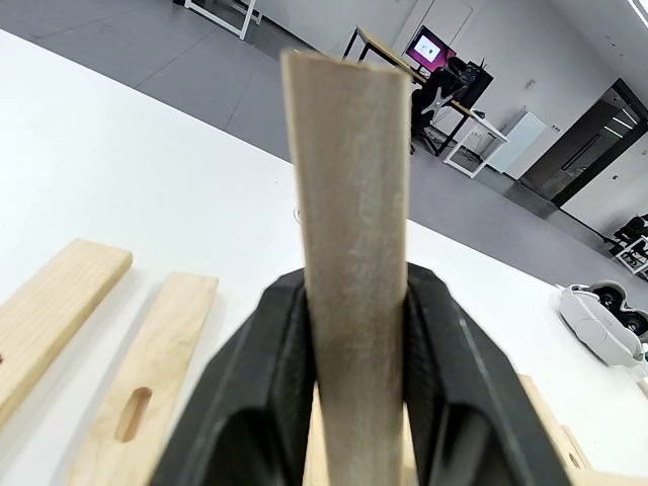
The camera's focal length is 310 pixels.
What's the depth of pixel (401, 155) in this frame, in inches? From where the picture was taken, pixel (401, 155) is about 2.6 inches away.
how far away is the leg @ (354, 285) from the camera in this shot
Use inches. From where the picture was taken, the leg @ (354, 285) is about 2.6 inches away.
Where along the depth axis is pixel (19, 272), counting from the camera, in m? The depth of pixel (19, 272) is 0.215 metres.
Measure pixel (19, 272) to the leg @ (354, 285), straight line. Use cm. The vector from pixel (19, 272) to the leg @ (354, 285) has a length of 27.2 centimetres.
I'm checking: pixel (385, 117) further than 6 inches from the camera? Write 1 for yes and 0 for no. 0
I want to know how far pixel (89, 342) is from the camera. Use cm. The range from the camera to pixel (89, 342) is 20.6 centimetres.
